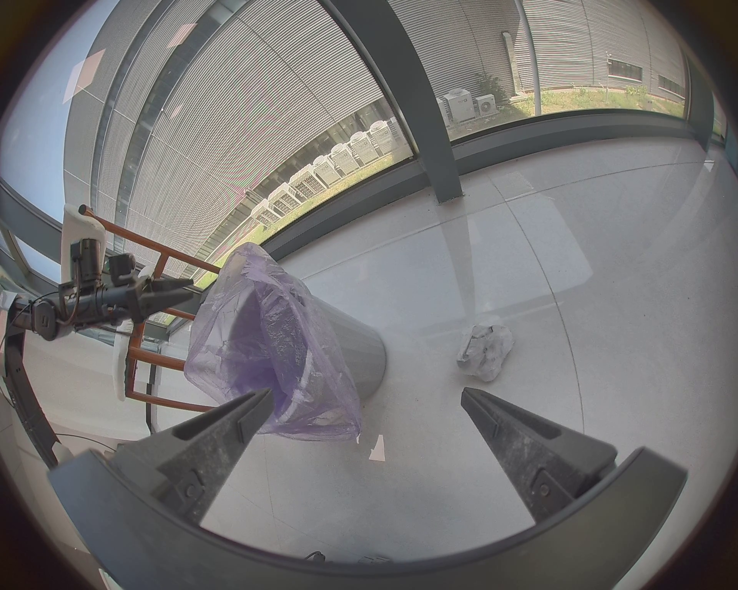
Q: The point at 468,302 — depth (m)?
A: The point at 468,302 sits about 0.349 m away.
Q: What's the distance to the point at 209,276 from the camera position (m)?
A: The depth is 0.931 m.
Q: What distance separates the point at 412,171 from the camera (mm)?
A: About 455 mm.
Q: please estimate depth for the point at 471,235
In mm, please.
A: 378 mm or so.
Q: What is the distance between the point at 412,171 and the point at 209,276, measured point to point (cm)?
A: 112.6 cm or so.
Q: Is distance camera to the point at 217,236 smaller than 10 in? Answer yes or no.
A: no
